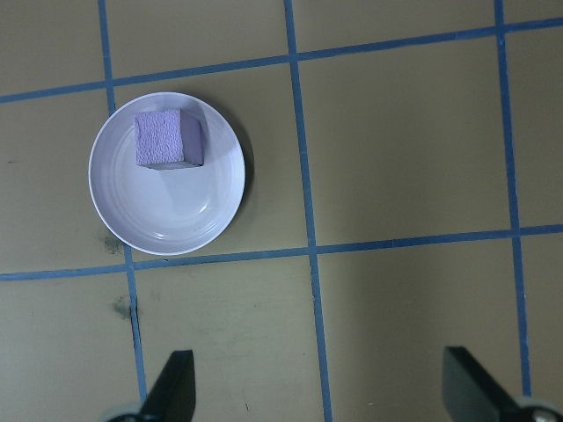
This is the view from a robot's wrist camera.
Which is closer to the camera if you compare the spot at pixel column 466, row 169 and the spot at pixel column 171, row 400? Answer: The spot at pixel column 171, row 400
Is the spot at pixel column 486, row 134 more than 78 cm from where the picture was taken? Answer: Nope
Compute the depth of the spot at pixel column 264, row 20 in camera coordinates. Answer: 50.1 cm
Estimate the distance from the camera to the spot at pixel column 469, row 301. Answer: 48.6 cm
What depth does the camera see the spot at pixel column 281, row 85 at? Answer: 50.1 cm
